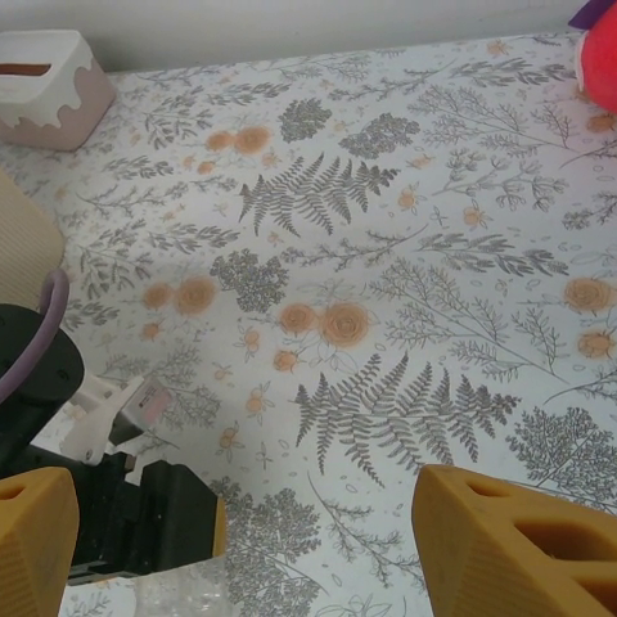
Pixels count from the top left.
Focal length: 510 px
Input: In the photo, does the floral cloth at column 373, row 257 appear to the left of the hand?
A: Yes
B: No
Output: B: No
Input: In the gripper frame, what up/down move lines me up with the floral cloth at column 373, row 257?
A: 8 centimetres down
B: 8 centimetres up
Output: A: 8 centimetres down
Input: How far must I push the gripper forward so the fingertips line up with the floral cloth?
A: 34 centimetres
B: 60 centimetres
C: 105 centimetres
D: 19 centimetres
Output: A: 34 centimetres
